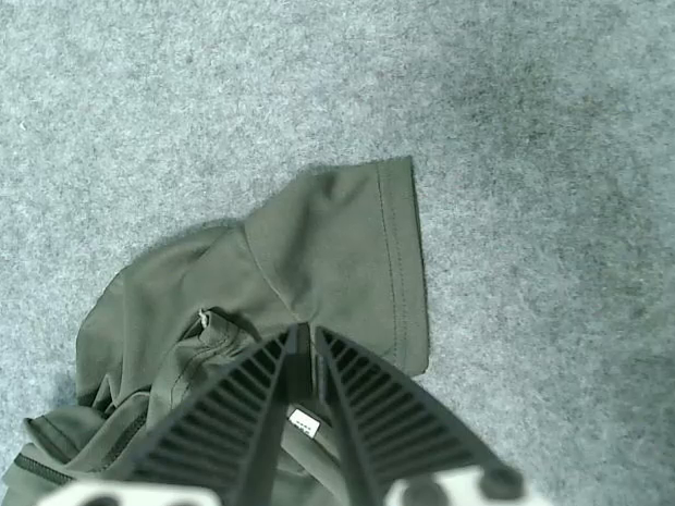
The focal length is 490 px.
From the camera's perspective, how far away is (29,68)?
1.005ft

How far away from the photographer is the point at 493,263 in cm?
25.5

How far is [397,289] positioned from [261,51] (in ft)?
0.501

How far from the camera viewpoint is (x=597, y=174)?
244mm

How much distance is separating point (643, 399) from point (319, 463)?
165 mm

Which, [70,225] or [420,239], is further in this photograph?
[70,225]

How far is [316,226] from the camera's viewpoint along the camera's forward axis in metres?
0.262

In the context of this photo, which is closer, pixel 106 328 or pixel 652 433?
pixel 652 433

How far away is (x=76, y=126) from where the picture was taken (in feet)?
0.988

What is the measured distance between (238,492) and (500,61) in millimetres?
243

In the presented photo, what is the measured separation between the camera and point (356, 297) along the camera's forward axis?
10.40 inches

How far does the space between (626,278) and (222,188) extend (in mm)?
218

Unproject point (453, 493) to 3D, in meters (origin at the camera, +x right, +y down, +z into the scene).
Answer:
(0.016, 0.034, 0.070)

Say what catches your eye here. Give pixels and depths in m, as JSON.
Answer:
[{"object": "tag", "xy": [305, 422], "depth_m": 0.260}, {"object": "dark green shirt", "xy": [330, 253], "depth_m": 0.265}]

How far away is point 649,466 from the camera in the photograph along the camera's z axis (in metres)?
0.243

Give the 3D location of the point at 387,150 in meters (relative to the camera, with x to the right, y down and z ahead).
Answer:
(0.027, -0.055, 0.264)

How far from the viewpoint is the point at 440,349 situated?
0.857 ft
